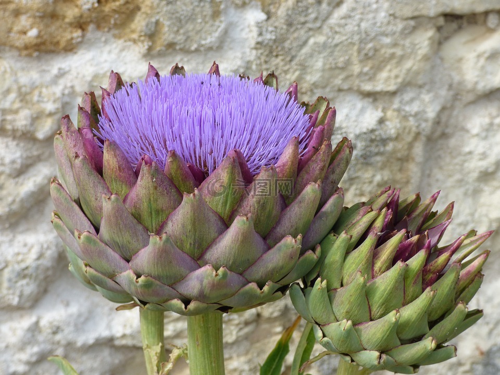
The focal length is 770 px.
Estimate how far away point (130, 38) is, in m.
0.427
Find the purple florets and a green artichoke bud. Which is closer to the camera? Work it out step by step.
Purple florets: at (204, 121), depth ≈ 32.8 cm
Green artichoke bud: at (196, 190), depth ≈ 29.0 cm
Comparison: 29.0 < 32.8
Closer to the camera: green artichoke bud
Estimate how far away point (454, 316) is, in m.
0.308
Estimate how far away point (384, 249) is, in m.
0.306
